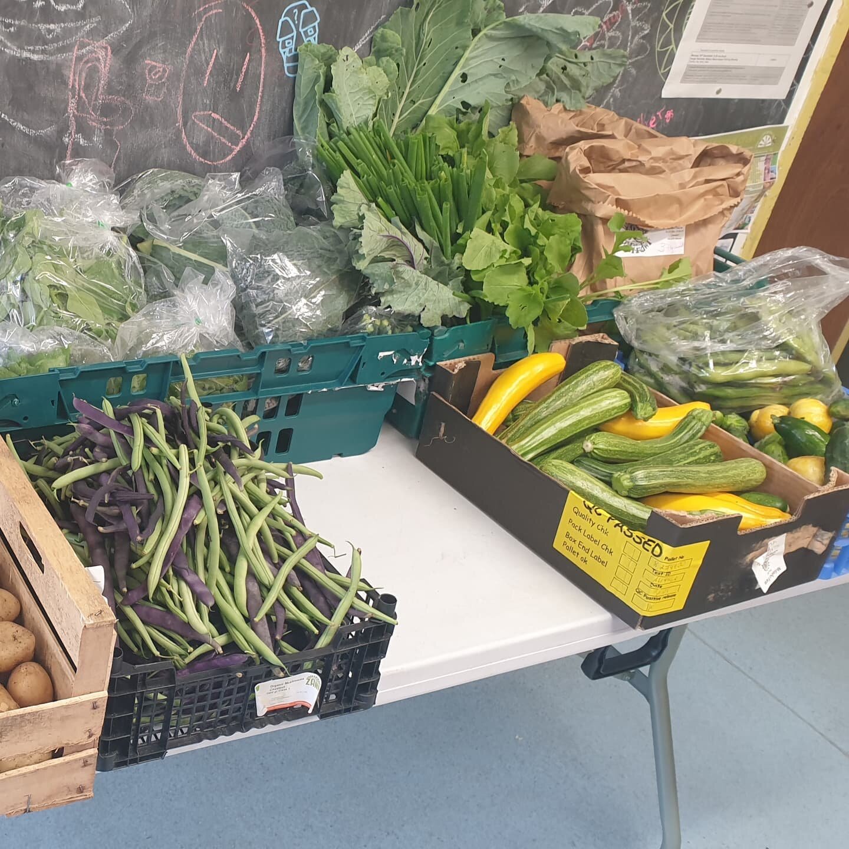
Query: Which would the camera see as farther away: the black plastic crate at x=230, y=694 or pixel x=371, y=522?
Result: pixel x=371, y=522
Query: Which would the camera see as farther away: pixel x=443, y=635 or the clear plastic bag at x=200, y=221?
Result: the clear plastic bag at x=200, y=221
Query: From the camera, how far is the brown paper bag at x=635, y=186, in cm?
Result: 224.1 centimetres
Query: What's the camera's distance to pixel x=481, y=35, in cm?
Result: 226.1 centimetres
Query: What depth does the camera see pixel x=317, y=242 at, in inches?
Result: 79.1 inches
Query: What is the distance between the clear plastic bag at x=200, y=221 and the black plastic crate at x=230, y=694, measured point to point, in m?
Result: 0.797 metres
